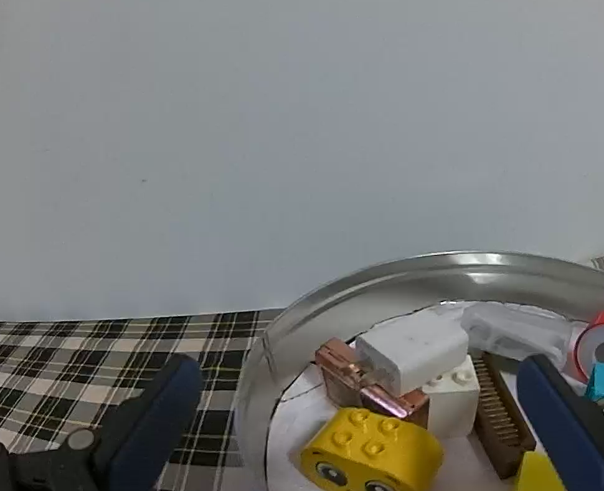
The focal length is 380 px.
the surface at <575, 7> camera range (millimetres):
254
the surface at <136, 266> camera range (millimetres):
363
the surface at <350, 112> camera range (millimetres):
310
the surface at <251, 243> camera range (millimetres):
352
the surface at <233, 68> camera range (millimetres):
300
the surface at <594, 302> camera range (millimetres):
221
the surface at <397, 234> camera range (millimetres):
347
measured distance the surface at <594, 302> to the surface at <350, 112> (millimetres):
253
